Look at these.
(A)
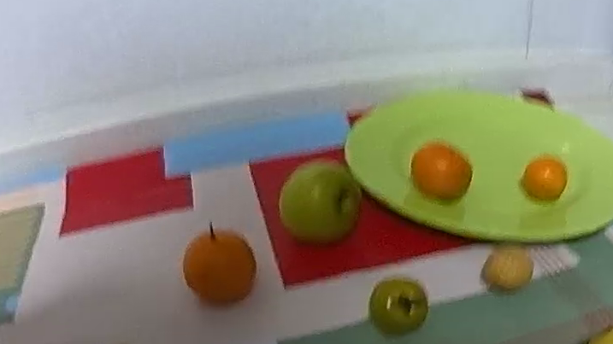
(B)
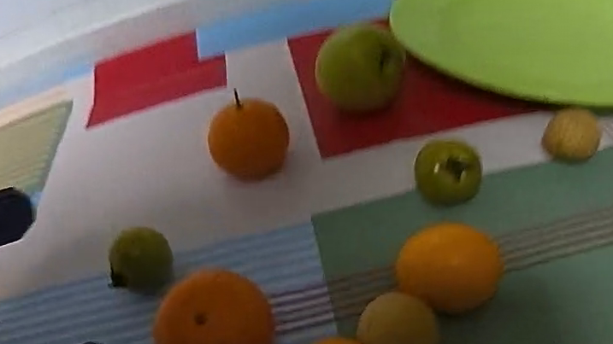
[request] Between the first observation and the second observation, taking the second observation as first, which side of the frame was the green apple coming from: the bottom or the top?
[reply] the top
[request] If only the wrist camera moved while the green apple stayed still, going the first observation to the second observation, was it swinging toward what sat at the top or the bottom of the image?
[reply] the bottom
